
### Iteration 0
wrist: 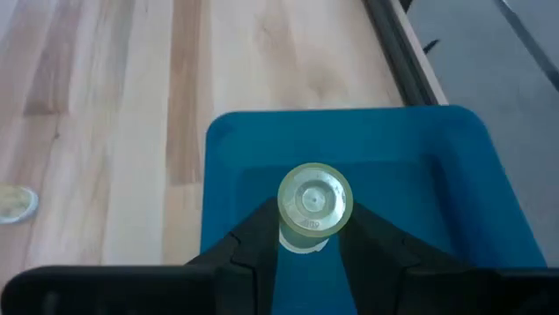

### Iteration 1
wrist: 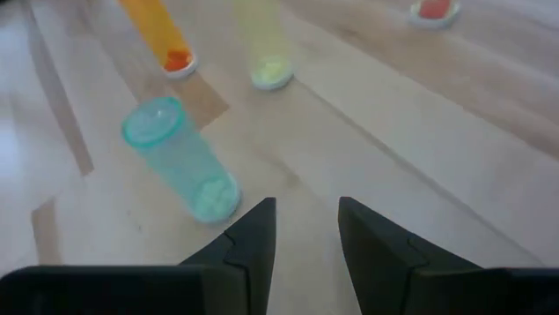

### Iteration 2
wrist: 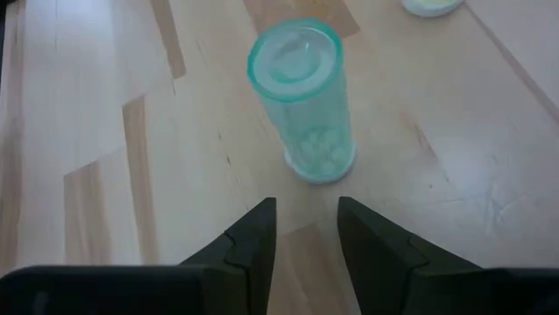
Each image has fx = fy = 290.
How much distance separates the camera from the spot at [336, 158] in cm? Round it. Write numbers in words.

Ten centimetres

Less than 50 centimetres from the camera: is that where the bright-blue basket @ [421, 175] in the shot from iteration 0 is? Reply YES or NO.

YES

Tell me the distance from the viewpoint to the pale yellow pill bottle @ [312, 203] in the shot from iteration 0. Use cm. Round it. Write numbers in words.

Nine centimetres

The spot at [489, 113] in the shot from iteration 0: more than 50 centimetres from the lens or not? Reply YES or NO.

YES

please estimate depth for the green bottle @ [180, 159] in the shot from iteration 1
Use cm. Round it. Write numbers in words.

Ten centimetres

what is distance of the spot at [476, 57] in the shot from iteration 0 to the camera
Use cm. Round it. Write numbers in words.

One hundred forty-five centimetres

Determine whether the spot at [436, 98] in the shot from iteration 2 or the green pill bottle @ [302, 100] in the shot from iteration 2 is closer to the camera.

The green pill bottle @ [302, 100] in the shot from iteration 2

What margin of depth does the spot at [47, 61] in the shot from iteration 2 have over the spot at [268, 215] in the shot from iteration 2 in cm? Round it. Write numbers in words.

Eleven centimetres

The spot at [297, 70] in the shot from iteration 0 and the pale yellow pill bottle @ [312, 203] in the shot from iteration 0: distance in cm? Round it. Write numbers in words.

Twenty-three centimetres

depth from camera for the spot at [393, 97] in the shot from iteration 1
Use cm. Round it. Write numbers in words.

Sixteen centimetres

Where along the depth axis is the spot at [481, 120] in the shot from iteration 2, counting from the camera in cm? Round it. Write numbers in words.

Eleven centimetres

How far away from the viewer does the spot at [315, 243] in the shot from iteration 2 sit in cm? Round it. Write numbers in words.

Eleven centimetres

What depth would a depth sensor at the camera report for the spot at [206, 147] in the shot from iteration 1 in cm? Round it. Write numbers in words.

Twelve centimetres

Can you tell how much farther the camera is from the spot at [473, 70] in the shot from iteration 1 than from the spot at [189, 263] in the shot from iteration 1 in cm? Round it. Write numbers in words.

Ten centimetres

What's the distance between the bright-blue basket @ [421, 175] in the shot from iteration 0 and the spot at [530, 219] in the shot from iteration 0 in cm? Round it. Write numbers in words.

One hundred twenty-two centimetres

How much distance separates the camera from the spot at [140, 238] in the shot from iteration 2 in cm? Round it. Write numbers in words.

Thirteen centimetres

